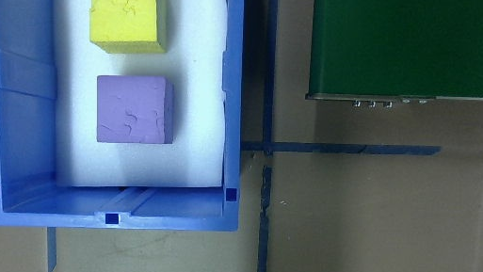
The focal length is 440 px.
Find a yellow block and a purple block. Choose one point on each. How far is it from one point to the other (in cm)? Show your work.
Yellow block: pixel (126, 8), depth ~ 37.2 cm
Purple block: pixel (134, 110), depth ~ 38.3 cm
Offset in the image plane ~ 8.6 cm
Depth offset = 38.3 - 37.2 = 1.1 cm
Total distance = sqrt(offset in the image plane**2 + depth offset**2) = sqrt(8.6**2 + 1.1**2) = 8.7 cm
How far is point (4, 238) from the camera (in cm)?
50.6
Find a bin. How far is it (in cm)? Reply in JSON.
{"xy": [13, 84], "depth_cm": 36.4}
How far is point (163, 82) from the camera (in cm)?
38.1
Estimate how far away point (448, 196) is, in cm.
47.2
